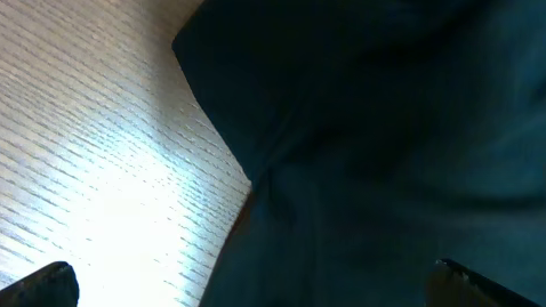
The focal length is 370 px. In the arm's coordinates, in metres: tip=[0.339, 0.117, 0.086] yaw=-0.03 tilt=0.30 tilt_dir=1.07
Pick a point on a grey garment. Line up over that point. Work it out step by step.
Grey garment: at (439, 159)
Going straight down, the gripper lands at: (225, 178)
Error right in the picture ≈ 0.117 m
Error up in the picture ≈ 0.009 m
Picture right, in the arm's axes = (cos(yaw), sin(yaw)) = (cos(-0.03), sin(-0.03)) = (1.000, -0.030)
Picture up, in the arm's axes = (-sin(yaw), cos(yaw)) = (0.030, 1.000)
Move = error right × picture right + error up × picture up = 0.117 × (1.000, -0.030) + 0.009 × (0.030, 1.000) = (0.117, 0.005) m
New position = tip + move = (0.339, 0.117) + (0.117, 0.005) = (0.456, 0.122) m
Distance to move = √(0.117² + 0.005²) = 0.117 m
Lined up to begin with (within 0.02 m)? 0.117 ≥ 0.02, so no
